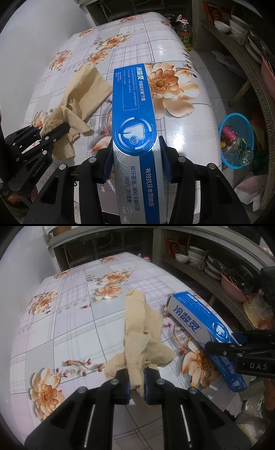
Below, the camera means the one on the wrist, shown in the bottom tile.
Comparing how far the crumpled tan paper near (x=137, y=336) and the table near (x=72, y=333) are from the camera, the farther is the table.
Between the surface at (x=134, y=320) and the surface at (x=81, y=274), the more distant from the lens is the surface at (x=81, y=274).
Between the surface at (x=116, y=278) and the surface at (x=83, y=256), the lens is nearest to the surface at (x=116, y=278).
